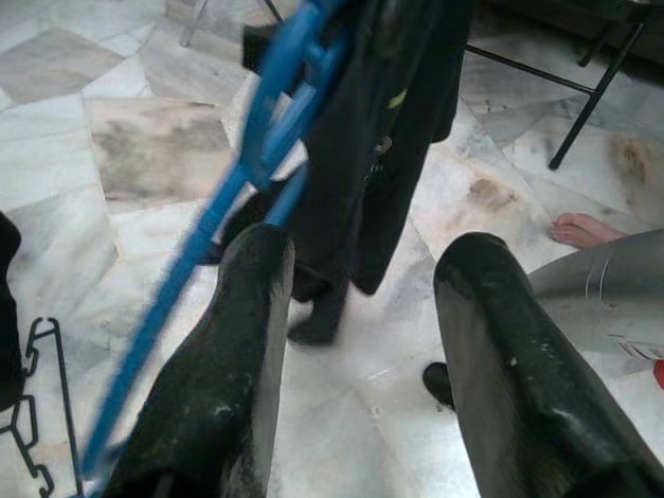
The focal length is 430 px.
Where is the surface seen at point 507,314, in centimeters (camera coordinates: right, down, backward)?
(3.0, 1.1, -7.2)

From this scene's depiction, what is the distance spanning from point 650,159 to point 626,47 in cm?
37.7

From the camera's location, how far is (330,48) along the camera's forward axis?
0.14 metres

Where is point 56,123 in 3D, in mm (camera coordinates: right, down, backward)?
(-669, -305, -1033)

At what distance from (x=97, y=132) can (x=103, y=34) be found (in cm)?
34.5

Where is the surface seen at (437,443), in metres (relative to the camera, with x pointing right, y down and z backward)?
(0.199, 0.364, -0.794)

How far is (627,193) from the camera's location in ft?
3.56

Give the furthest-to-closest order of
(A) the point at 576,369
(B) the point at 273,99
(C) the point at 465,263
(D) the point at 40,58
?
(D) the point at 40,58 > (B) the point at 273,99 > (C) the point at 465,263 > (A) the point at 576,369

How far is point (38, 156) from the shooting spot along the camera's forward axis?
0.99 metres

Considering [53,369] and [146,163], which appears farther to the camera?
[146,163]

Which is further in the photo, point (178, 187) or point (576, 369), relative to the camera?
point (178, 187)

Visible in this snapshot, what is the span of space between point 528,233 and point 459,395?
3.390ft

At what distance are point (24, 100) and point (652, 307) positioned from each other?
1.31 m

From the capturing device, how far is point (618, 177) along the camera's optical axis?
3.619 feet

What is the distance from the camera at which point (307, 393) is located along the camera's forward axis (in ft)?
2.69

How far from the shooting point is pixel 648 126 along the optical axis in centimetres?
119.1

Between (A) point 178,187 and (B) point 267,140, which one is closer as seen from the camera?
(B) point 267,140

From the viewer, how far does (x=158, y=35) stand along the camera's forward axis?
1.18 metres

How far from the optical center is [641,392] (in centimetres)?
88.5

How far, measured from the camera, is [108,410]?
0.15 m

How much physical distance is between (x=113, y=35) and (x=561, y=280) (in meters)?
1.28

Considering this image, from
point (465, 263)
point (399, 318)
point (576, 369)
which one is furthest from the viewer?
point (399, 318)

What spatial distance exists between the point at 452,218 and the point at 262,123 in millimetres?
935
